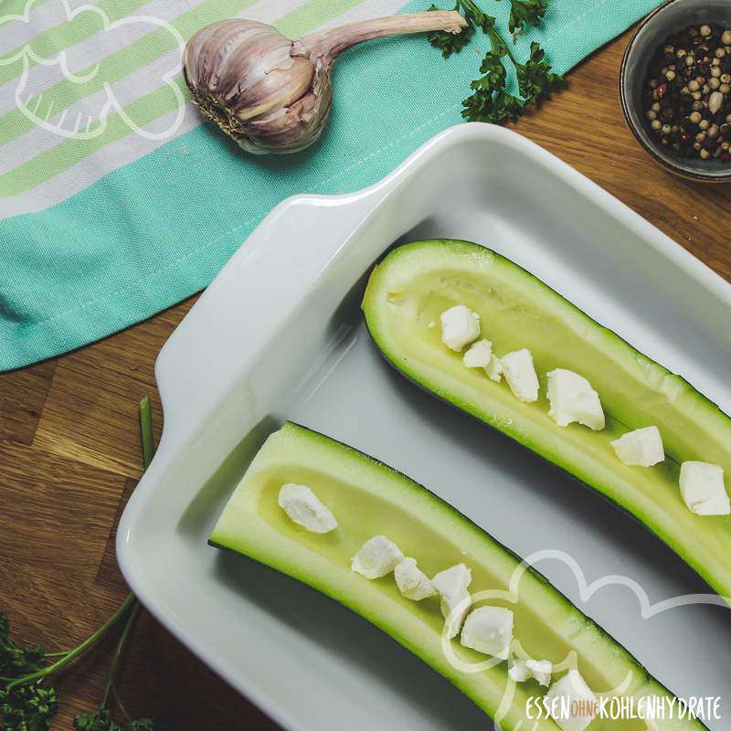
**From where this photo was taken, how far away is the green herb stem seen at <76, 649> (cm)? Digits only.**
45.4

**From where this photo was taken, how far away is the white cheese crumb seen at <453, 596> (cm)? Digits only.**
42.5

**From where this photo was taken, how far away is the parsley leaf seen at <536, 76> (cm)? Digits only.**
45.6

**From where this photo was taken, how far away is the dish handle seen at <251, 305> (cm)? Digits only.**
43.3

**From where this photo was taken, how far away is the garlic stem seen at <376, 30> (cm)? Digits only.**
46.2

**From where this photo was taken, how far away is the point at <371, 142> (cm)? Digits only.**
47.0

